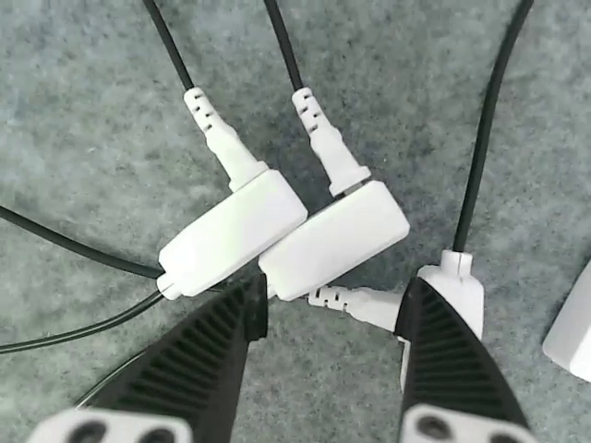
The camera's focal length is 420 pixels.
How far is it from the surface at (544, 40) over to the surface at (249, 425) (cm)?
About 18.7 cm.

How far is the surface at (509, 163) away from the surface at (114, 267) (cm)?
About 15.8 cm.

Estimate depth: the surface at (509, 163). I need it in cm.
About 15.7 cm.

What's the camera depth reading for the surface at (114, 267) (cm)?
About 16.9 cm.

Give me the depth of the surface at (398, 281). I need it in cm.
About 16.4 cm.

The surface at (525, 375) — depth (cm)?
About 16.1 cm.

